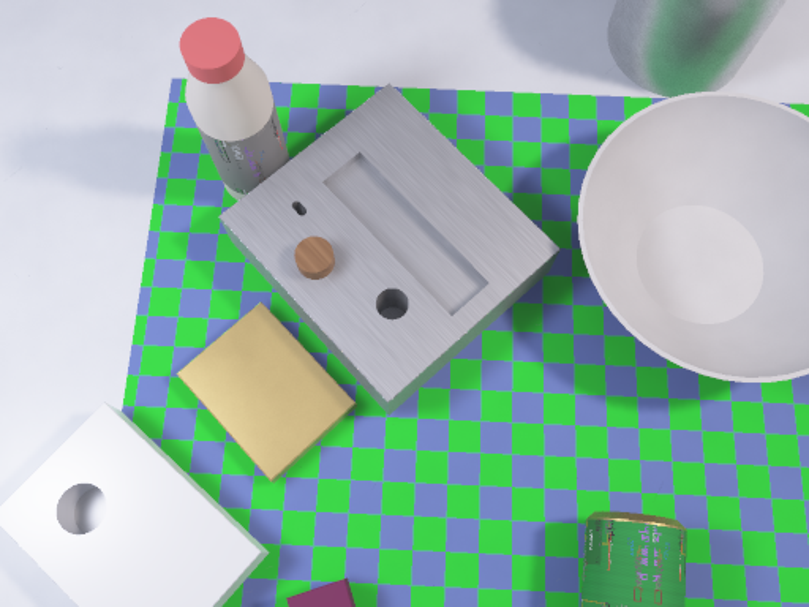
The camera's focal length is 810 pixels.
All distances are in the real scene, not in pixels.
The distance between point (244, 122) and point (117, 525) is 22.9 cm.
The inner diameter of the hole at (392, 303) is 1.9 cm.
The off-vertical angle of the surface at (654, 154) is 41 degrees.
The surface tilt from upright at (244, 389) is 90 degrees.
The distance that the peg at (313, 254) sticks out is 1.2 cm.
